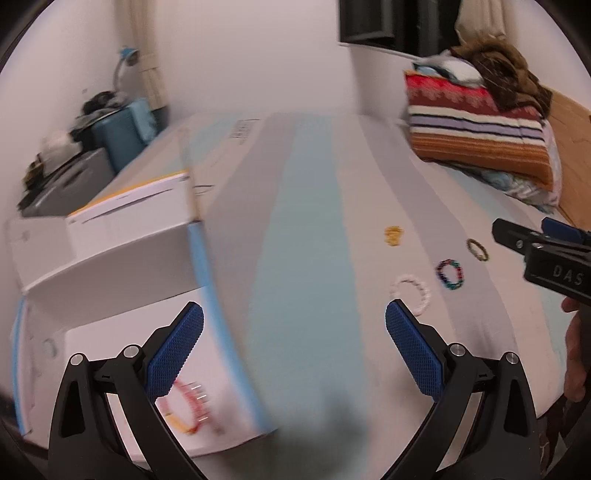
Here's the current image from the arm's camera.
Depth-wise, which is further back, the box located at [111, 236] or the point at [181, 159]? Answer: Between the box located at [111, 236] and the point at [181, 159], the one lying at greater depth is the point at [181, 159].
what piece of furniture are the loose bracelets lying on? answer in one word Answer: bed
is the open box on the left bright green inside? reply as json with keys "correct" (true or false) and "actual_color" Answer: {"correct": false, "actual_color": "white"}
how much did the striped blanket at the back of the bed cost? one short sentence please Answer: i can't tell its price from a photo.
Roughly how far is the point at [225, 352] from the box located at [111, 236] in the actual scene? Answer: The point at [225, 352] and the box located at [111, 236] are 14.7in apart.
